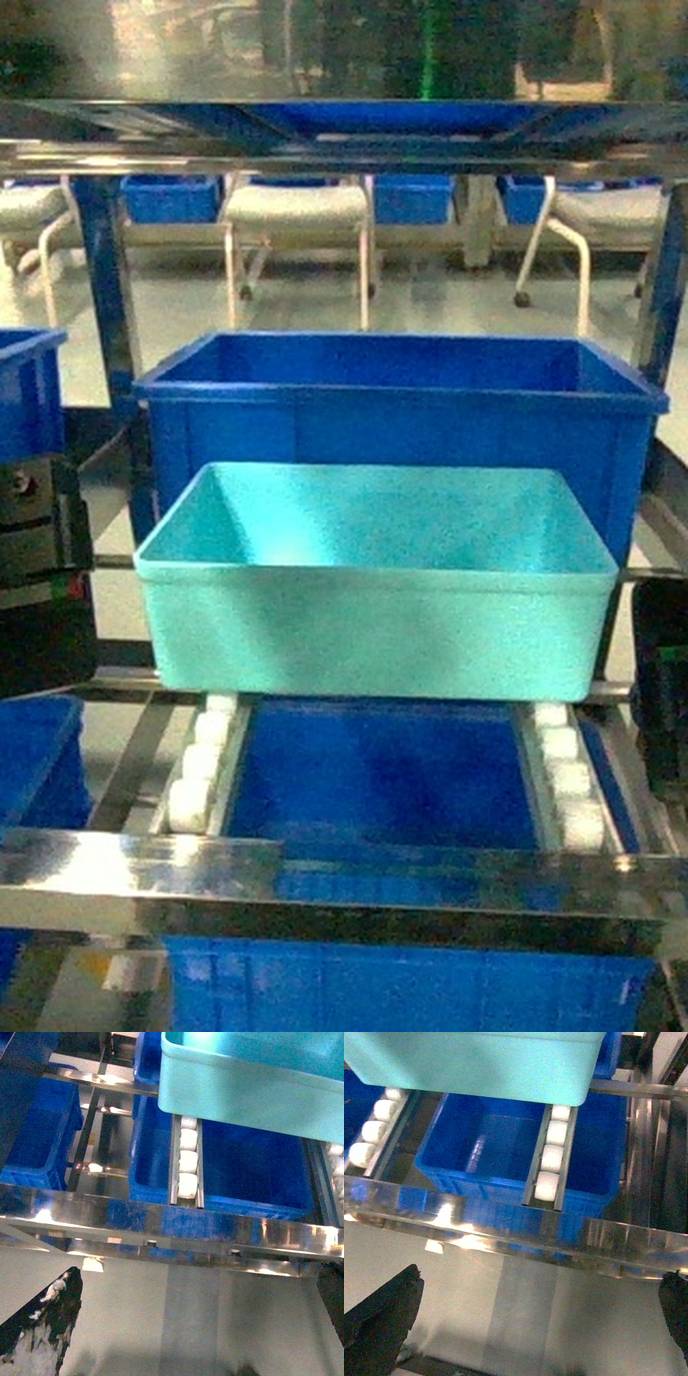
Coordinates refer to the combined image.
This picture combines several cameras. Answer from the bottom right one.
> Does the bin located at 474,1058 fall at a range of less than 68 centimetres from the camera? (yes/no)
yes
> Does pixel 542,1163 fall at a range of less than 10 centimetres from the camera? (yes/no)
no
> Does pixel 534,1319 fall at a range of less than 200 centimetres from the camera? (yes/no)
yes
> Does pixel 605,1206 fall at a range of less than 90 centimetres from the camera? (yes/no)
yes
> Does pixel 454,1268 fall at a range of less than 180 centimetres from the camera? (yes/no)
yes
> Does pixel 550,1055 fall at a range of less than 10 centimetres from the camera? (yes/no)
no
